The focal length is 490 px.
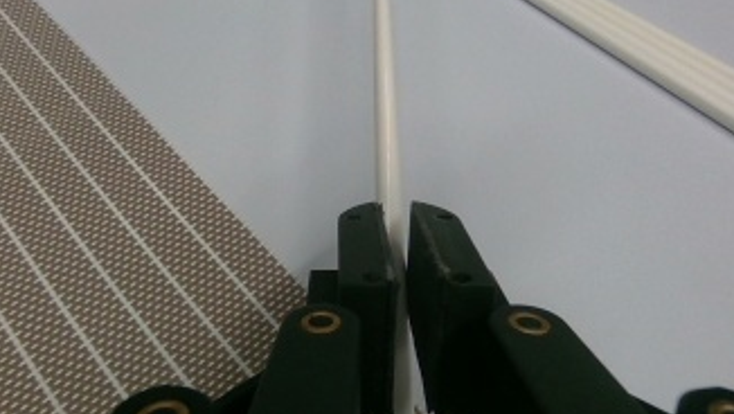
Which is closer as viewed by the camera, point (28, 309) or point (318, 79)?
point (28, 309)

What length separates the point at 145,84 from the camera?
0.167 m

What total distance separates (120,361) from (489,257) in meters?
0.104

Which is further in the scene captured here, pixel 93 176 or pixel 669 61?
pixel 669 61

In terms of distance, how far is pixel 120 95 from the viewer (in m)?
0.162

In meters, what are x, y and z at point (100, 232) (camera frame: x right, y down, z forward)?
(-0.076, 0.007, 0.137)

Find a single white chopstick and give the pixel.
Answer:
(386, 111)

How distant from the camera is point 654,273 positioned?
0.483 ft

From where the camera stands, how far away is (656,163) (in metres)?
0.169

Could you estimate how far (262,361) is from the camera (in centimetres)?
12.3

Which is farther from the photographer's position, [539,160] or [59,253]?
[539,160]

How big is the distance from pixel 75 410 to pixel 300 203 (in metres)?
0.079

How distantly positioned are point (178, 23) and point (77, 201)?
81 mm

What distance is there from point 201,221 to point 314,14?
98 mm

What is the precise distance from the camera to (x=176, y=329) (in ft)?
0.411

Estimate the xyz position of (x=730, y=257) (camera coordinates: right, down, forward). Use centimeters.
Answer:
(11.2, 1.6, 15.3)

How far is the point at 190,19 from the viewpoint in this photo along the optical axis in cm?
18.5

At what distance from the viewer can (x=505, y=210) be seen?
154 mm
